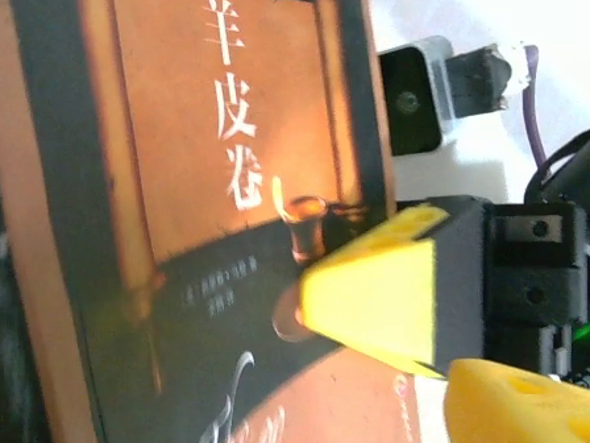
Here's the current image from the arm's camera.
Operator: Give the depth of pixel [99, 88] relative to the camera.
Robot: 3.1 inches from the camera.
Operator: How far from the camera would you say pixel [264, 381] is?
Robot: Roughly 4.7 inches.
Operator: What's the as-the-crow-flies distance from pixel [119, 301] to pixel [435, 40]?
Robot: Roughly 6.4 inches.
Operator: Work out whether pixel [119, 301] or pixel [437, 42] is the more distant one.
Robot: Pixel [437, 42] sits farther back.
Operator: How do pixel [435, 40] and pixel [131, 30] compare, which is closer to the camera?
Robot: pixel [131, 30]
